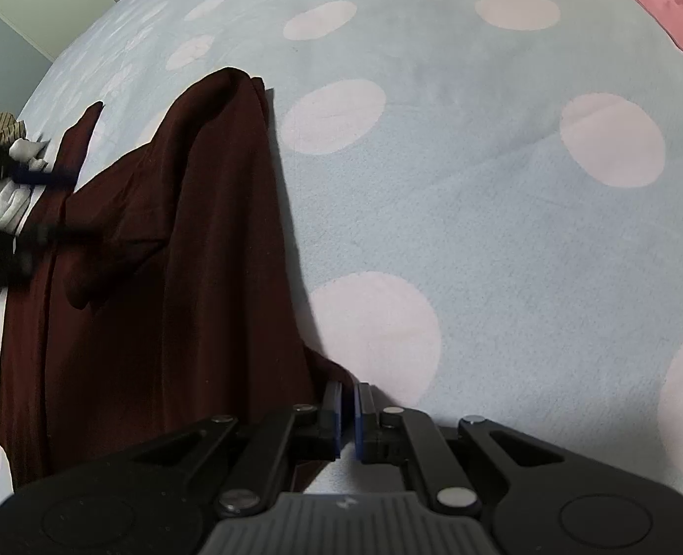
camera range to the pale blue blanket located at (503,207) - 0.164 m
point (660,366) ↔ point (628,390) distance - 0.020 m
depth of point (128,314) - 0.222 m
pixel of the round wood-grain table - Not in view
